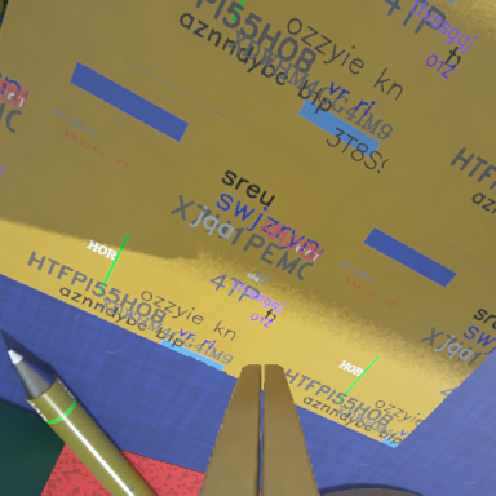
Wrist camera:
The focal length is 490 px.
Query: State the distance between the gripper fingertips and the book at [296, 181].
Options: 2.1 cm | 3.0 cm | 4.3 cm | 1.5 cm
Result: 4.3 cm
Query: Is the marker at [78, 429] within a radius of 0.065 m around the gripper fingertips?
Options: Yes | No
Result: No
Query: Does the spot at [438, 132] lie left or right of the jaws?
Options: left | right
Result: right
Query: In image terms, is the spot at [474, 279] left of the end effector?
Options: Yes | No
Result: No
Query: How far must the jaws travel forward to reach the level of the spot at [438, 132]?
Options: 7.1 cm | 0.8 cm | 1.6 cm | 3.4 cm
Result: 3.4 cm
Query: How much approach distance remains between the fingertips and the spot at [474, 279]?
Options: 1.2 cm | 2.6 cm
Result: 2.6 cm
